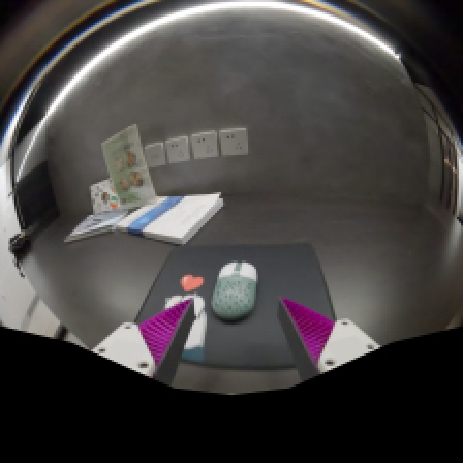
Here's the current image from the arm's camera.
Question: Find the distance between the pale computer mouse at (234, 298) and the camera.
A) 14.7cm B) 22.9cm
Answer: B

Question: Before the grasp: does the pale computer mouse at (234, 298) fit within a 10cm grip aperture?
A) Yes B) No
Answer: A

